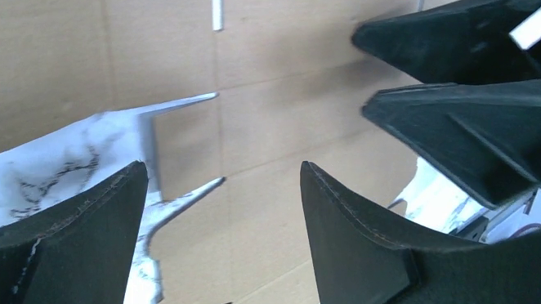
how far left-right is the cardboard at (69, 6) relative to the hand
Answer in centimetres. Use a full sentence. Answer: For the fingers to line up with the cardboard at (69, 6), the hand should shift 5.5 centimeters left.
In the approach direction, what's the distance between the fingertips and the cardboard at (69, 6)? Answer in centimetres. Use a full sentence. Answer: Looking down the gripper's axis, the fingertips are behind the cardboard at (69, 6) by 3.5 centimeters.
